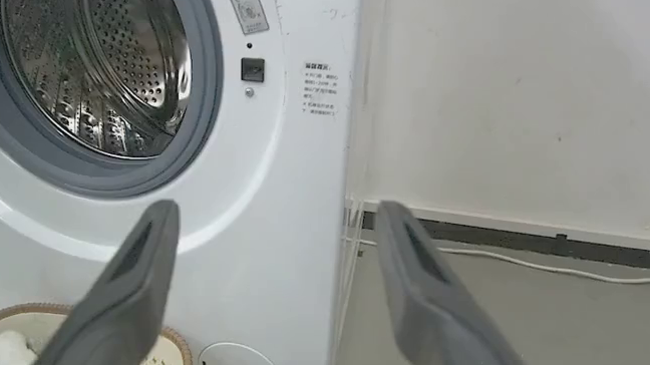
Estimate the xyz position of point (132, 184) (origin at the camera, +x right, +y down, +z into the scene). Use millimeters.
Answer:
(-218, 1, 540)

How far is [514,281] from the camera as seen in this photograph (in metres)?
0.994

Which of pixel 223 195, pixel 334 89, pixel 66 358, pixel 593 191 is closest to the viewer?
pixel 66 358

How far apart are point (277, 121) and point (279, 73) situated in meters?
0.046

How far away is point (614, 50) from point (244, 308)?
29.61 inches

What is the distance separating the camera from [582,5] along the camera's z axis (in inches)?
33.71

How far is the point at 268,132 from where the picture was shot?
478 mm

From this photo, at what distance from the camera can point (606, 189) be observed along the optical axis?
98.7 cm

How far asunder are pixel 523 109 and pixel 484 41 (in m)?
0.146

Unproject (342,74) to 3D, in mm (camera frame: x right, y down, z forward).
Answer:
(14, -92, 425)

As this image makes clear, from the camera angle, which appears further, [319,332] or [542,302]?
[542,302]

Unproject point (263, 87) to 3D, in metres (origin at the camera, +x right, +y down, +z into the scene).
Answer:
(-0.058, -0.090, 0.461)

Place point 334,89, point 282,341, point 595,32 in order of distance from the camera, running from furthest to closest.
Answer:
point 595,32
point 282,341
point 334,89

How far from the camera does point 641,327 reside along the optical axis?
89.1 centimetres

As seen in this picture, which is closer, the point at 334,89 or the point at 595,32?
the point at 334,89

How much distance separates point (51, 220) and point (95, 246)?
0.067 meters

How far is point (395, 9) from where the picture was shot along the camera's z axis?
0.894 meters

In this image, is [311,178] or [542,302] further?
[542,302]

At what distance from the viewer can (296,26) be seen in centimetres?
41.4

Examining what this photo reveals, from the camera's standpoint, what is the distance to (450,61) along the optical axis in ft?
3.041

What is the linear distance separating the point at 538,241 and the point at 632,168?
8.40 inches

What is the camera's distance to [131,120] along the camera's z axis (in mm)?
853

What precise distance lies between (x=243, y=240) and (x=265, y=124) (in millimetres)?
128
